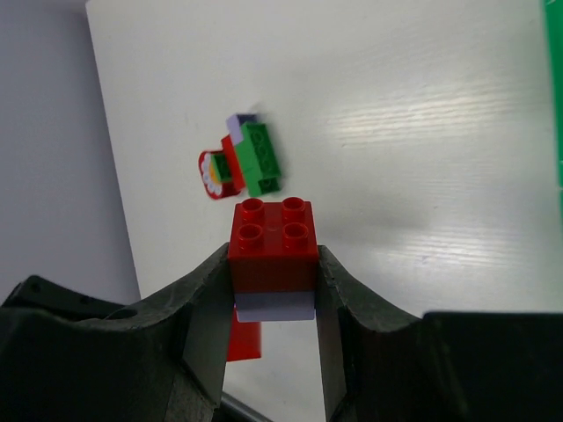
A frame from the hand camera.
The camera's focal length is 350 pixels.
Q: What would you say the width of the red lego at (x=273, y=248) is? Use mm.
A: 32 mm
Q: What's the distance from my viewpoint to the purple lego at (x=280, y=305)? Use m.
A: 0.137 m
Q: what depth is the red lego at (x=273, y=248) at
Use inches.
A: 5.0 in
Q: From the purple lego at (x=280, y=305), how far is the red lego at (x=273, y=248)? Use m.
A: 0.026 m
